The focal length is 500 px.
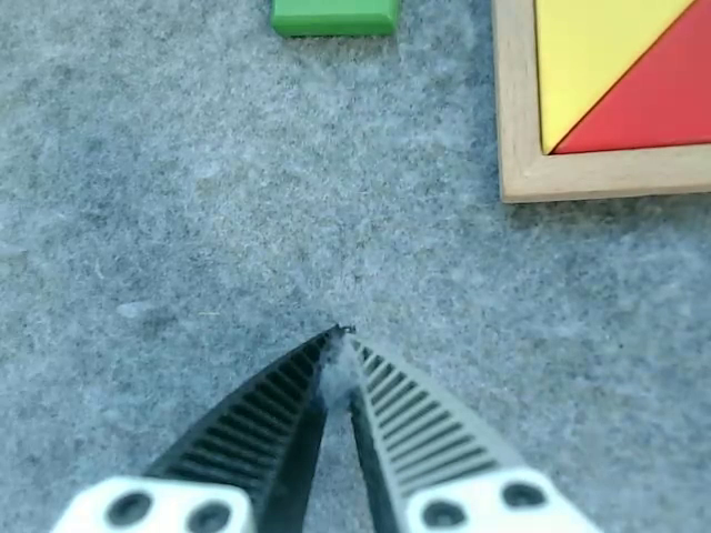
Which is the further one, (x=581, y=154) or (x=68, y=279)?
(x=68, y=279)

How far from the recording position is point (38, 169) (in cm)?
16.3

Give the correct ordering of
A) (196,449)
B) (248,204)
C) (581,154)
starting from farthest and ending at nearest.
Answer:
1. (248,204)
2. (581,154)
3. (196,449)

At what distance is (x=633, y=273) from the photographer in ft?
0.412

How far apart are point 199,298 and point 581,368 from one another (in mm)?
106

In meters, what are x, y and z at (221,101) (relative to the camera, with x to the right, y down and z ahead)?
(-0.040, -0.050, 0.152)

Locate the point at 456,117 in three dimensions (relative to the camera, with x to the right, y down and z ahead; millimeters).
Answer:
(28, -41, 138)

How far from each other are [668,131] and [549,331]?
55 millimetres

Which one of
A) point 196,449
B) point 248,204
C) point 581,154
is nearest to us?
point 196,449

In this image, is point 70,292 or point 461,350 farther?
point 70,292

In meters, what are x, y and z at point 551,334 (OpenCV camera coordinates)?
(0.050, 0.017, 0.128)

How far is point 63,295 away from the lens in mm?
156

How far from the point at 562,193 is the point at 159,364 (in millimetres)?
120

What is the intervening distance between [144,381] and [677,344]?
0.469ft

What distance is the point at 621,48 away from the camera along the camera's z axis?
122 millimetres

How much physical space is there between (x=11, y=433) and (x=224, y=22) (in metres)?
0.143

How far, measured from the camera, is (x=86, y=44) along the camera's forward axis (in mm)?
164

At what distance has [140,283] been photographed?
0.497ft

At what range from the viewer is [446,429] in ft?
0.293

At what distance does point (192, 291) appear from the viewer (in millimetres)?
148

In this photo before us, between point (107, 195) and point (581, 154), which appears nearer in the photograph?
point (581, 154)

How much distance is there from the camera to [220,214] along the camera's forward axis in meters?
0.149

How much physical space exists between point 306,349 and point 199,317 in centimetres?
4.4
